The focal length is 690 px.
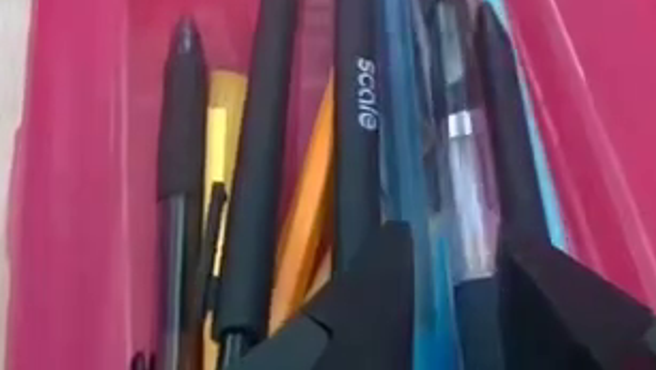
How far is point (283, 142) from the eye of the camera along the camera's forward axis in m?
0.152

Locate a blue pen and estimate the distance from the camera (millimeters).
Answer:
[402, 80], 144 millimeters

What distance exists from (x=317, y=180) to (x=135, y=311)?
0.047 metres

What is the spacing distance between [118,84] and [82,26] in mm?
16

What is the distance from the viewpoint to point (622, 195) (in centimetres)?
16.6

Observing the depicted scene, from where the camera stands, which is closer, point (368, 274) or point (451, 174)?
point (368, 274)

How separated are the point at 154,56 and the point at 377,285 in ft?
0.404

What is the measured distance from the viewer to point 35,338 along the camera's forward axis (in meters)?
0.125

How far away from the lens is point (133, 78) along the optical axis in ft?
0.593

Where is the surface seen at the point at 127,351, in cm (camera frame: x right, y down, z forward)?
(-4.1, 3.4, 14.9)

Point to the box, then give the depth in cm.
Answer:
(99,13), 18.1 cm

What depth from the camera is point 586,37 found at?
17.8cm

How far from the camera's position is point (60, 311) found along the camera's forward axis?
0.136m

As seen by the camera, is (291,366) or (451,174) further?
(451,174)

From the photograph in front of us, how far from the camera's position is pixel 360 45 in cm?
14.9

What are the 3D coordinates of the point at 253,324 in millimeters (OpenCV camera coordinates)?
(-13, 25, 127)

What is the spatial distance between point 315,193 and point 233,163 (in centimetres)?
2.2

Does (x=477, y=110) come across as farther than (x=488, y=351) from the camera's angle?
Yes

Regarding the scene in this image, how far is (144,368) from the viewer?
0.144 m
